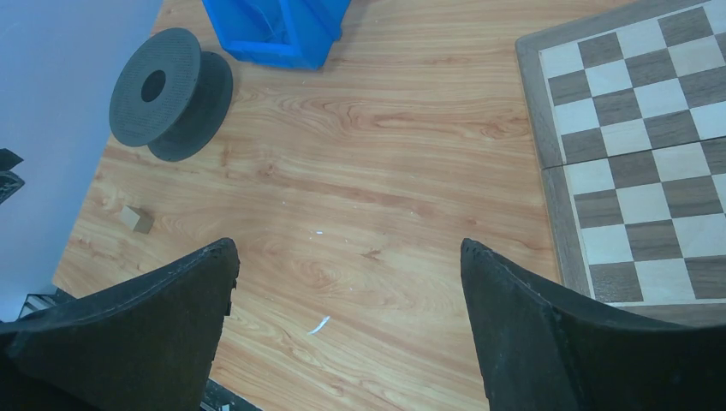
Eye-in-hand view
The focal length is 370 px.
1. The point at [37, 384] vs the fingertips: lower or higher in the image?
In the image, the point at [37, 384] appears lower than the fingertips.
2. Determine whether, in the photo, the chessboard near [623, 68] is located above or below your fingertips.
The chessboard near [623, 68] appears above the fingertips in the photo.
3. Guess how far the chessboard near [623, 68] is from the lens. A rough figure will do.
It's roughly 0.32 metres from the lens.
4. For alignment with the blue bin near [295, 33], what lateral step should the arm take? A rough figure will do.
0.07 metres to the left, more or less.
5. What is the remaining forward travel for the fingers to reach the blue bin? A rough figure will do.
The blue bin is 0.35 metres ahead.
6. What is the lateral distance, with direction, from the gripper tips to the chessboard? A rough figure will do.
For the chessboard: 0.24 metres to the right.
